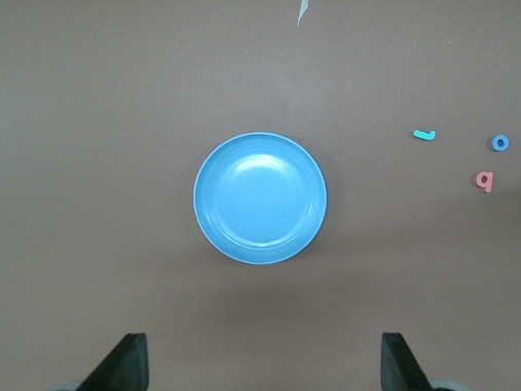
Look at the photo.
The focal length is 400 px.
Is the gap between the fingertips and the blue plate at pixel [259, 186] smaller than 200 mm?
No
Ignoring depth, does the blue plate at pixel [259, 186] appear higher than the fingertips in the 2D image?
Yes
